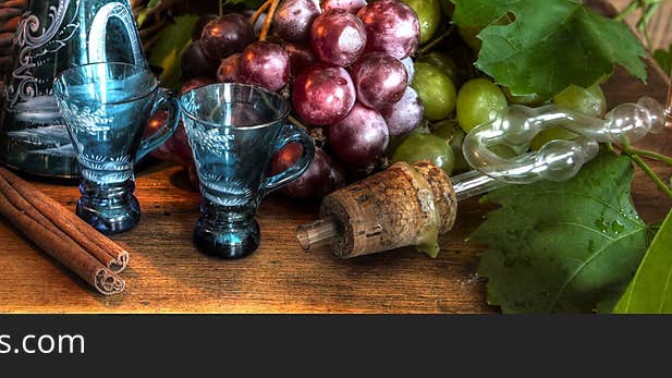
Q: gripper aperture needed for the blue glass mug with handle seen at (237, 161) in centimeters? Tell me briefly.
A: Something like 4.8 centimeters.
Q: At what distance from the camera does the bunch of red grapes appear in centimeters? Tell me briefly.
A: 69.2 centimeters, roughly.
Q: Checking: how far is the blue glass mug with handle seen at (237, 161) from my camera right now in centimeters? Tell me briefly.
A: About 64.9 centimeters.
